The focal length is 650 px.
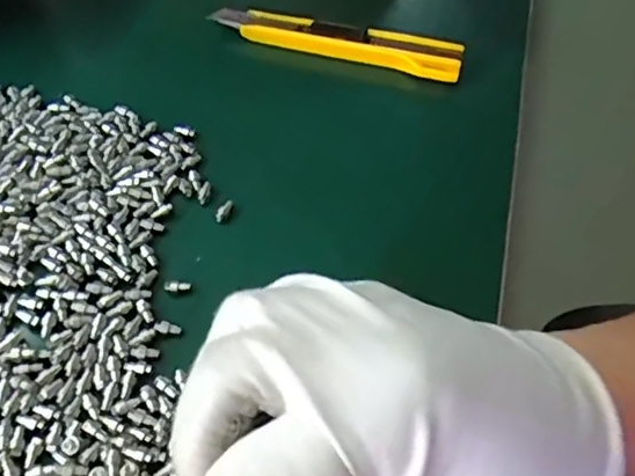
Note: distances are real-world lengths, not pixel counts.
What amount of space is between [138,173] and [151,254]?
43mm

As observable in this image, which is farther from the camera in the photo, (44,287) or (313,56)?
(313,56)

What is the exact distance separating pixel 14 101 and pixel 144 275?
0.396 feet

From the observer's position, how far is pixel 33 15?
388mm

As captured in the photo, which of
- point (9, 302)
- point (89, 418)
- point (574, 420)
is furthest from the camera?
point (9, 302)

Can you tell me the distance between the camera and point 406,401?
0.484 ft

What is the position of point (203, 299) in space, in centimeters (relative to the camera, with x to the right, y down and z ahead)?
(-4.4, 2.4, 25.0)

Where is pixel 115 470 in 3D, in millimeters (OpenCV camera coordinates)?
(-64, 73, 202)

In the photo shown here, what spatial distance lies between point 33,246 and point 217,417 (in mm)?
140

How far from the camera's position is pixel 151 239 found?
263 mm

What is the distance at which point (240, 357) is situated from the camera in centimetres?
15.5

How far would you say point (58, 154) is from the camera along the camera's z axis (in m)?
0.280

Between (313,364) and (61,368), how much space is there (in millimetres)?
115

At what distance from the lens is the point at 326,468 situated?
142mm

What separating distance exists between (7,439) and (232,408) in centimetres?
10.3

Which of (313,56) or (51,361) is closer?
(51,361)

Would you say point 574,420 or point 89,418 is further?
point 89,418

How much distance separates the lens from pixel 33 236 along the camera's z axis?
0.258 m

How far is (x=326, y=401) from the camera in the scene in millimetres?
148

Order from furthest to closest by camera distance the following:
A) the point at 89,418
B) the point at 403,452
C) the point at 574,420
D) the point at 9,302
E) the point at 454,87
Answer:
1. the point at 454,87
2. the point at 9,302
3. the point at 89,418
4. the point at 574,420
5. the point at 403,452

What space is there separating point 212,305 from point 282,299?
0.264ft

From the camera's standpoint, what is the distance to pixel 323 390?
14.9cm

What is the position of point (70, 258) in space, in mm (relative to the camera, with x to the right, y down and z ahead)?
(-97, 8, 254)
